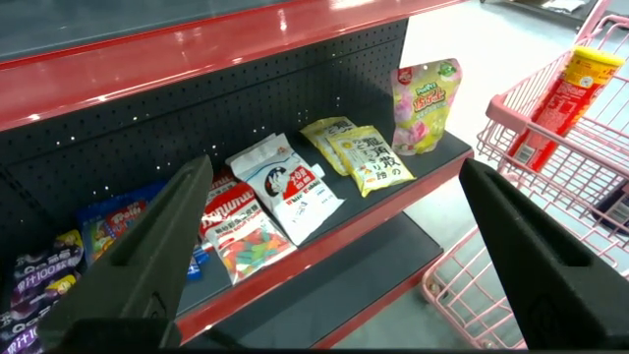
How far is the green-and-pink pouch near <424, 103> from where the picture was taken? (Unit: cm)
Approx. 68.9 cm.
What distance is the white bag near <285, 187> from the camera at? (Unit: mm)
Approx. 631 mm.
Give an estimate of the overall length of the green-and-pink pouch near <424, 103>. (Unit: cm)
Approx. 19.9 cm.
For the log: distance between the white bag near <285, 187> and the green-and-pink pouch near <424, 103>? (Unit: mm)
Approx. 349 mm.
